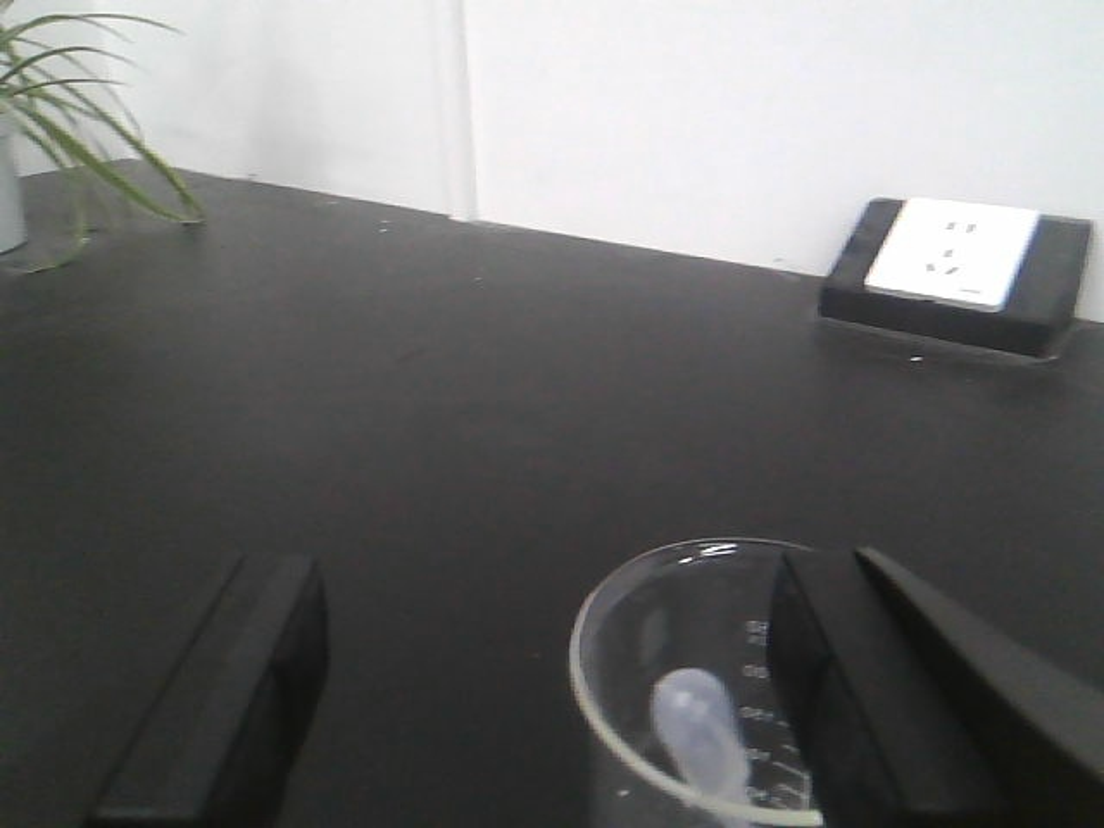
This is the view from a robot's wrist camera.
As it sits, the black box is sixty-four millimetres tall.
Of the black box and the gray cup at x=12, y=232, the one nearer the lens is the black box.
